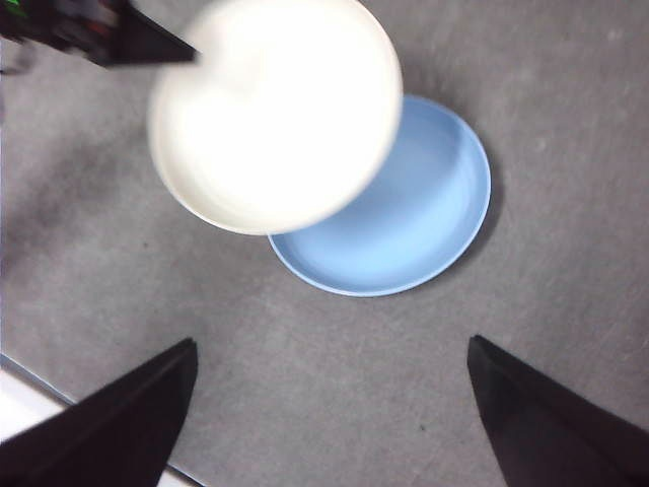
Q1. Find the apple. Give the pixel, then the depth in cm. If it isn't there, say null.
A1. null

Q2. Point to a blue plate. If it isn't there, say null.
A2. (406, 214)

